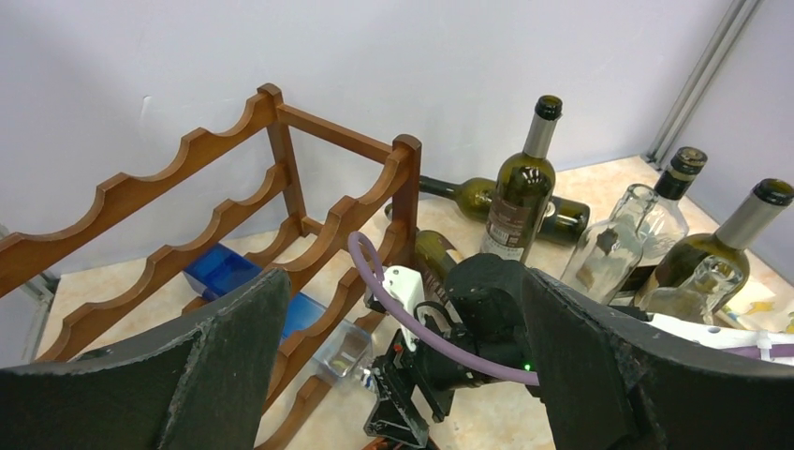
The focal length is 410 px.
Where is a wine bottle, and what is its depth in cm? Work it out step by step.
Location: (524, 182)
Endpoints: (500, 169), (553, 184)
Apparent size = √((553 - 500)² + (184 - 169)²) = 55 px
Actual size ≈ 7.0 cm
Depth = focal length · actual size / apparent size = 410 · 7.0 / 55 = 52.2 cm
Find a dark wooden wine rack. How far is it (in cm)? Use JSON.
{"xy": [31, 252], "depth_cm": 34.4}
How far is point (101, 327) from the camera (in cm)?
43.0
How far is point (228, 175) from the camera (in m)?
0.63
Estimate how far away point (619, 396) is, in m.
0.08
